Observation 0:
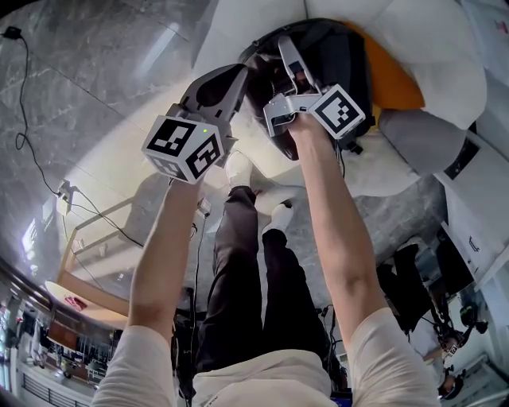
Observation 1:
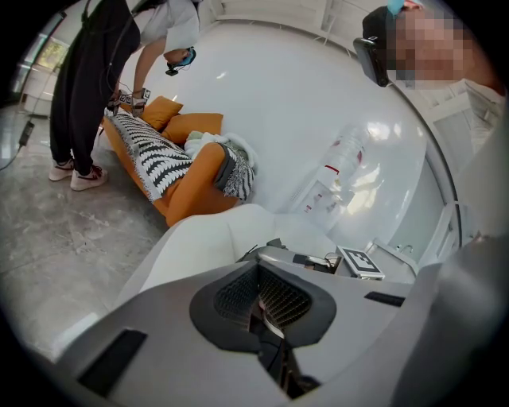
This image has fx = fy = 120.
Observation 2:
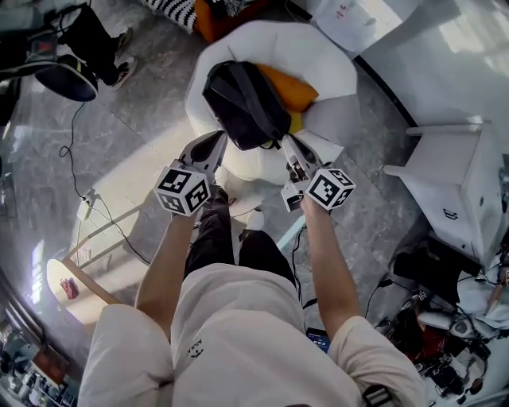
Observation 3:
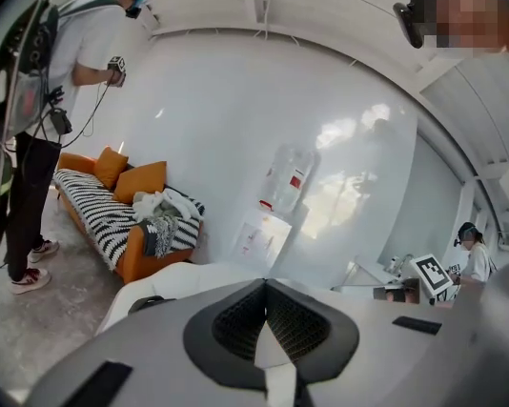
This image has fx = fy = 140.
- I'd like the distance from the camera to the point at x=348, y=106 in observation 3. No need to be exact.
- The point at x=348, y=106 in observation 3 sits about 105 centimeters away.
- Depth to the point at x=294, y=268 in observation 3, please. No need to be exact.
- It's 111 centimeters away.
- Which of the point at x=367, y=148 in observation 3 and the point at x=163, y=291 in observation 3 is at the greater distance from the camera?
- The point at x=367, y=148 in observation 3 is more distant.
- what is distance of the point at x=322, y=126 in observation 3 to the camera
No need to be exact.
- The camera is 108 centimeters from the point at x=322, y=126 in observation 3.
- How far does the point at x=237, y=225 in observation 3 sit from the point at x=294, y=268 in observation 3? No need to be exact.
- I'd say 59 centimeters.
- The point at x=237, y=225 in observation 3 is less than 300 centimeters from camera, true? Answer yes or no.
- yes
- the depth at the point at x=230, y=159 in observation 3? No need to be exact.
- Maybe 118 centimeters.
